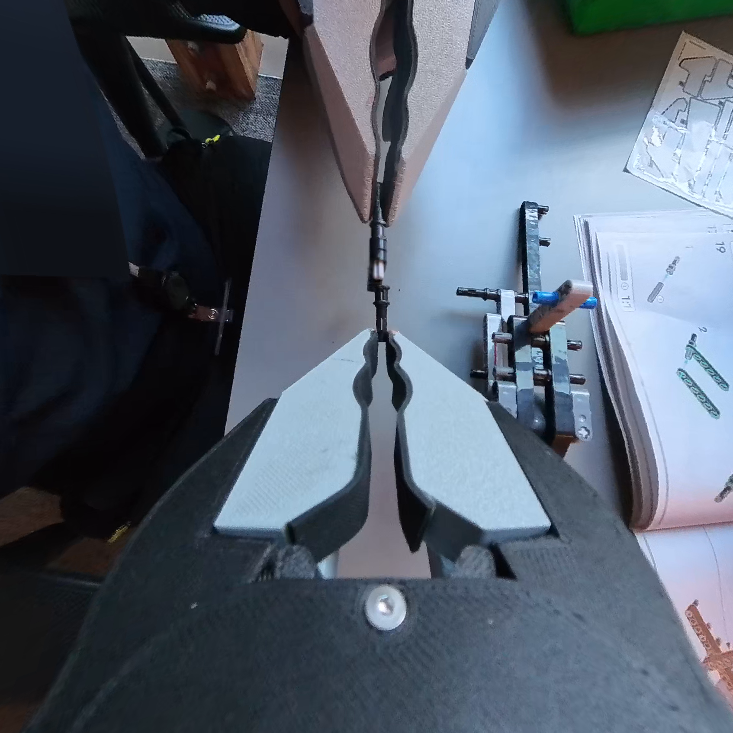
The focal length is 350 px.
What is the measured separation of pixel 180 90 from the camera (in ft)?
3.464

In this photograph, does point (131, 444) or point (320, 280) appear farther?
point (131, 444)

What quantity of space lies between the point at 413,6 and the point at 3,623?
17.00 inches

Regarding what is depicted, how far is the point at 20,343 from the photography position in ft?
0.729

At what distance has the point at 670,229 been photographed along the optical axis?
21.6cm

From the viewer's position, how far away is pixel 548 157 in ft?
0.732

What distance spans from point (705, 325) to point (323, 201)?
0.824 ft

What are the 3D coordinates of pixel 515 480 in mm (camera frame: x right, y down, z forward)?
(32, 24, 72)

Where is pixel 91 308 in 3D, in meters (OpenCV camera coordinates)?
(-0.190, -0.040, 0.253)

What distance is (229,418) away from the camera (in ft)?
0.663

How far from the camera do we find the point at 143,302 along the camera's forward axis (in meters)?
0.288

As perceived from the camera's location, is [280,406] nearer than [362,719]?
No

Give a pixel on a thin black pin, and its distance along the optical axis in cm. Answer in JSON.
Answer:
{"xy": [381, 307], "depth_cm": 14.8}

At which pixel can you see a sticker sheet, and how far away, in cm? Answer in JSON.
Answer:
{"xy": [724, 140], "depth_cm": 22.5}

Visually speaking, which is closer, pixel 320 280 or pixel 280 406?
pixel 280 406

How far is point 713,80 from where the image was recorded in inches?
9.06

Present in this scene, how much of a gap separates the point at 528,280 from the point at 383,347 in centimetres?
9.2

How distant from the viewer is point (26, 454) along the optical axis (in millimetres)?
251

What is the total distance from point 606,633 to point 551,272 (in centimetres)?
21.2
